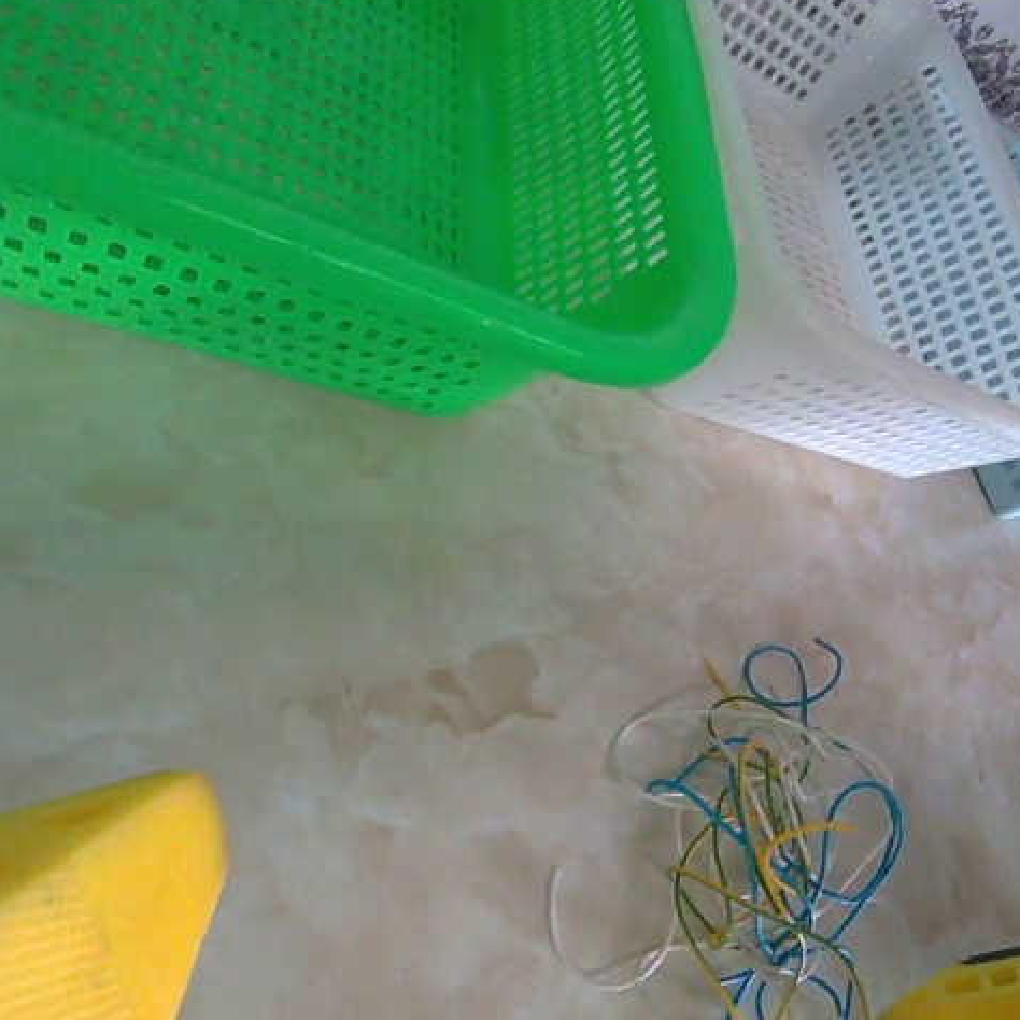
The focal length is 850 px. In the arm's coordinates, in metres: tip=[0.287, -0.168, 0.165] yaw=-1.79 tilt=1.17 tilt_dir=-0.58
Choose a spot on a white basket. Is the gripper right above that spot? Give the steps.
White basket: at (902, 364)
Where the gripper would land: (221, 938)
Error right in the picture: about 0.146 m
Error up in the picture: about 0.179 m
Picture right, in the arm's axes = (cos(yaw), sin(yaw)) = (cos(-1.79), sin(-1.79)) = (-0.217, -0.976)
Picture up, in the arm's axes = (-sin(yaw), cos(yaw)) = (0.976, -0.217)
Move = error right * picture right + error up * picture up = 0.146 * (-0.217, -0.976) + 0.179 * (0.976, -0.217) = (0.143, -0.181) m
New position = tip + move = (0.287, -0.168) + (0.143, -0.181) = (0.430, -0.349) m
Distance to move = sqrt(0.143^2 + (-0.181)^2) = 0.231 m
Lined up (within 0.02 m)? 0.231 >= 0.02, so no
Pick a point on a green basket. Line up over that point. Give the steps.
Green basket: at (409, 196)
Where the gripper would land: (221, 938)
Error right in the picture: about -0.001 m
Error up in the picture: about 0.253 m
Picture right, in the arm's axes = (cos(yaw), sin(yaw)) = (cos(-1.79), sin(-1.79)) = (-0.217, -0.976)
Picture up, in the arm's axes = (-sin(yaw), cos(yaw)) = (0.976, -0.217)
Move = error right * picture right + error up * picture up = -0.001 * (-0.217, -0.976) + 0.253 * (0.976, -0.217) = (0.247, -0.054) m
New position = tip + move = (0.287, -0.168) + (0.247, -0.054) = (0.534, -0.222) m
Distance to move = sqrt(0.247^2 + (-0.054)^2) = 0.253 m
Lined up before the move (within 0.02 m)? 0.253 >= 0.02, so no
